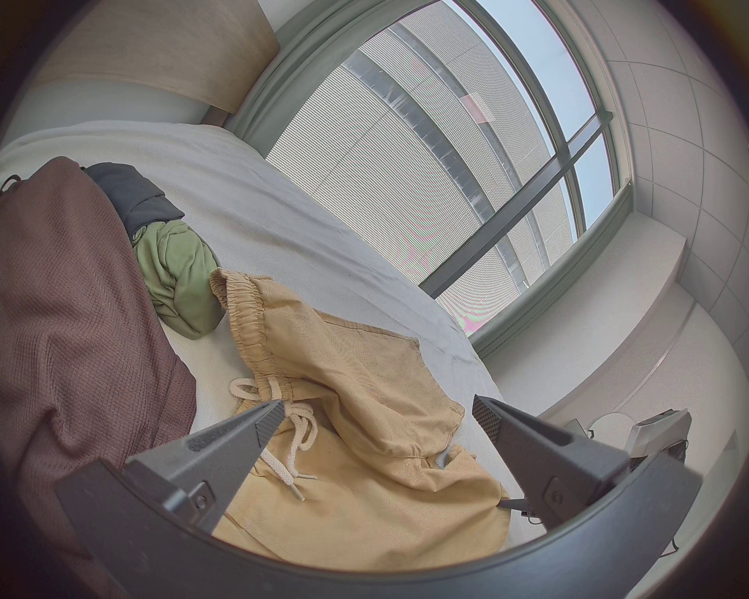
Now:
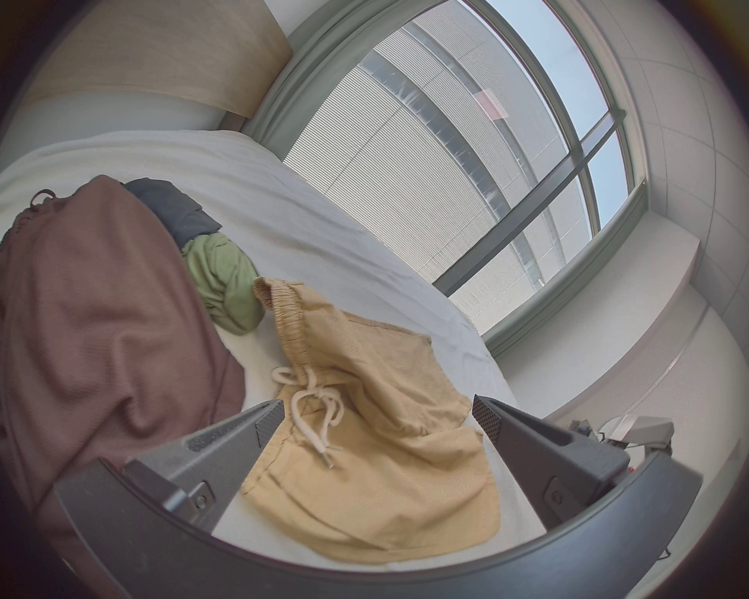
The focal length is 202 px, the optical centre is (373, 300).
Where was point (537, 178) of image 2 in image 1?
[522, 181]
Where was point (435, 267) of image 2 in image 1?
[421, 270]
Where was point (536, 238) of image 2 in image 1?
[520, 241]
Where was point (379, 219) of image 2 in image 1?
[363, 221]
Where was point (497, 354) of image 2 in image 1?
[483, 357]
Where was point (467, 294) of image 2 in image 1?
[452, 297]
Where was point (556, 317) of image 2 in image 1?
[541, 319]
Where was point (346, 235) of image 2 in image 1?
[328, 234]
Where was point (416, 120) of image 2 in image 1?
[403, 124]
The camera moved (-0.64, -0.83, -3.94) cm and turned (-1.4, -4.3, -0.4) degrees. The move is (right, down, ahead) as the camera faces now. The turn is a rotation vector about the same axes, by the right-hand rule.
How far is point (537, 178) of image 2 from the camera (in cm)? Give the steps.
Match in image 1: (522, 181)
Lens distortion: too large to triangulate
Depth: about 110.8 cm
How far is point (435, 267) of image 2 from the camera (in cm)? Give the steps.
Match in image 1: (421, 270)
Lens distortion: small
Corrected for the turn = (421, 270) rotated by (1.4, 4.3, 0.4) degrees = (438, 265)
Parallax in x = 438 - 435 = 3 px, too small to triangulate
Depth: about 147.5 cm
